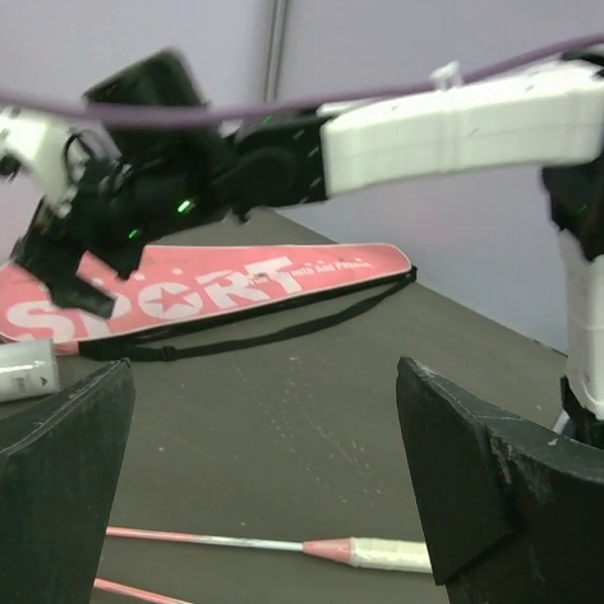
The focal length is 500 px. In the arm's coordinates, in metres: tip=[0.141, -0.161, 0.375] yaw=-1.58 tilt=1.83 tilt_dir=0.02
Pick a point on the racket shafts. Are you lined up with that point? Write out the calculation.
Racket shafts: pixel (229, 542)
Going straight down, the gripper lands: below the picture
Offset right in the picture ≈ 0.001 m
Offset up in the picture ≈ 0.148 m
Picture right, in the arm's axes = (cos(yaw), sin(yaw)) = (cos(-1.58), sin(-1.58)) = (-0.009, -1.000)
Picture up, in the arm's axes = (-sin(yaw), cos(yaw)) = (1.000, -0.009)
Move = offset right × picture right + offset up × picture up = 0.001 × (-0.009, -1.000) + 0.148 × (1.000, -0.009) = (0.148, -0.002) m
New position = tip + move = (0.141, -0.161) + (0.148, -0.002) = (0.289, -0.163) m
Length of the move = √(0.148² + (-0.002)²) = 0.148 m
Lined up (within 0.02 m)? 0.148 ≥ 0.02, so no
